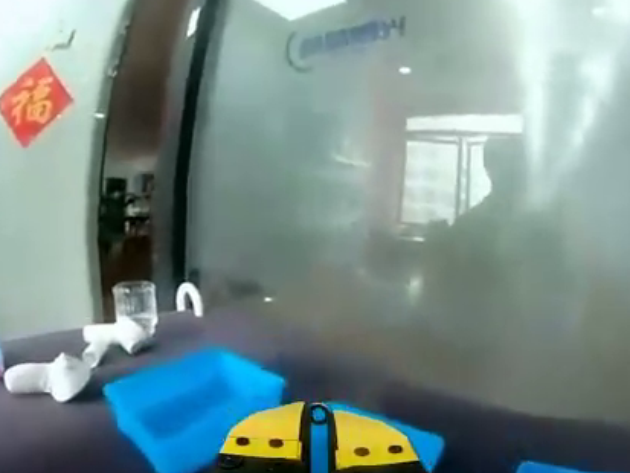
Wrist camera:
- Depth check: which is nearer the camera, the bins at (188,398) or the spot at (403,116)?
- The bins at (188,398)
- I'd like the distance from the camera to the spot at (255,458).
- Approx. 6.7 centimetres
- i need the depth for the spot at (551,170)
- Approx. 30.2 centimetres
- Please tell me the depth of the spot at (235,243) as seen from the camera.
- Approx. 63.6 centimetres
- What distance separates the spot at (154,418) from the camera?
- Approx. 27.4 centimetres
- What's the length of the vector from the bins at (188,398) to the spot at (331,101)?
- Approx. 46.6 centimetres
